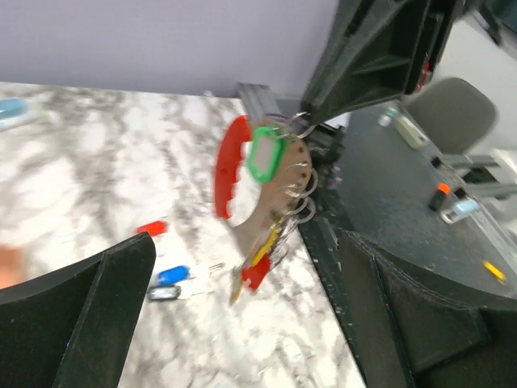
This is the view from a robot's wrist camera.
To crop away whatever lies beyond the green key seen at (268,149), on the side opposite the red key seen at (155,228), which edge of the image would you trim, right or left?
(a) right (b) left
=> (a)
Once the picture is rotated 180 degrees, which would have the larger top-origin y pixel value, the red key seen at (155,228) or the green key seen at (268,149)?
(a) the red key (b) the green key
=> (b)
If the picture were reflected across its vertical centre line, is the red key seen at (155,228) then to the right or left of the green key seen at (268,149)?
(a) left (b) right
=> (b)
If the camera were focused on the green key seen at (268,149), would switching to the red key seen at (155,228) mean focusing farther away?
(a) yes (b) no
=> (a)
